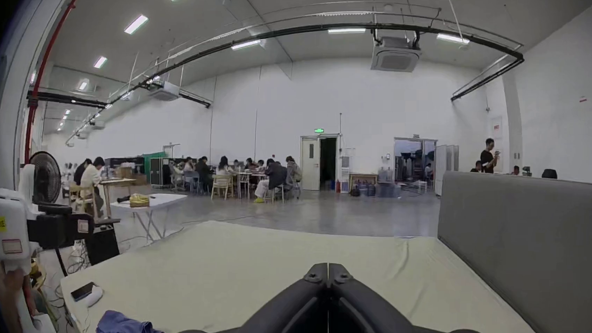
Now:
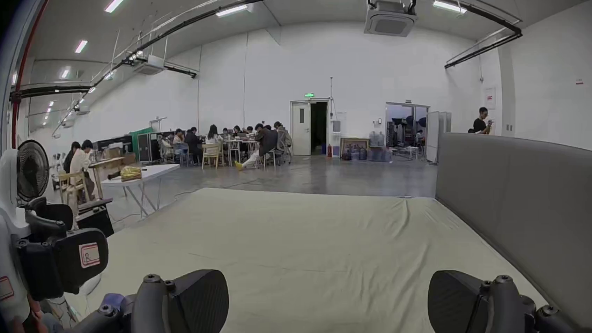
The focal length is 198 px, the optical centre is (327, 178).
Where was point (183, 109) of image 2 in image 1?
[196, 137]
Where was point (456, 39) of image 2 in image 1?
[461, 70]
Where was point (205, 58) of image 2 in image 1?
[219, 89]
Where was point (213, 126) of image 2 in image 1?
[224, 157]
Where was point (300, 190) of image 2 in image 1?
[306, 225]
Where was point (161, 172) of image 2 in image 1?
[169, 202]
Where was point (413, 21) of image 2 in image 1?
[417, 56]
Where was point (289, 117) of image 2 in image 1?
[299, 152]
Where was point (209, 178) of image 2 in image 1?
[218, 209]
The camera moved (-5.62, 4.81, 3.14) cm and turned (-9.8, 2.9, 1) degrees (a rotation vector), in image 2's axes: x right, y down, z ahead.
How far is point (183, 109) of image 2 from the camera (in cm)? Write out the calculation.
In image 1: (196, 137)
Lens distortion: too large to triangulate
Estimated depth ≈ 736.0 cm
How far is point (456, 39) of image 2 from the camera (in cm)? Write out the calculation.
In image 1: (461, 70)
Lens distortion: too large to triangulate
Estimated depth ≈ 559.4 cm
